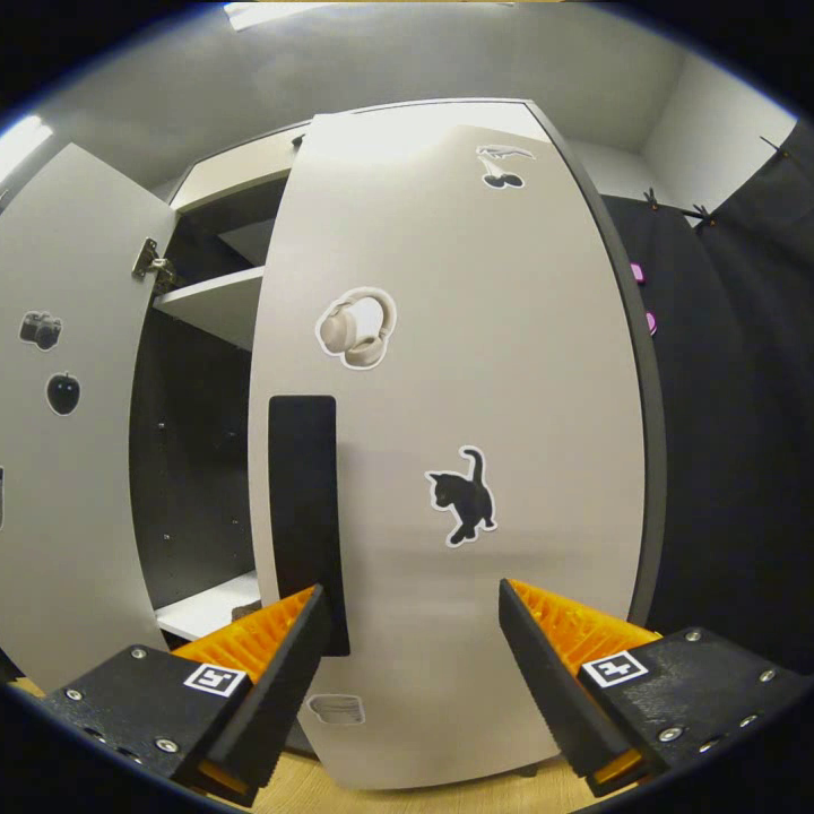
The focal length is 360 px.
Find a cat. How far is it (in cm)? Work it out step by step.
Pixel: (460, 493)
Edges: (432, 503), (489, 490)
Size in the image = √((489 - 432)² + (503 - 490)²) = 58 px
Physical size ≈ 3.6 cm
Depth = focal length × physical size / size in the image = 360 × 3.6 / 58 = 22.3 cm
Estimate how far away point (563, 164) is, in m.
0.235
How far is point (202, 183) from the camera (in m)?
0.330
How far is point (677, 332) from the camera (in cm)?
56.7
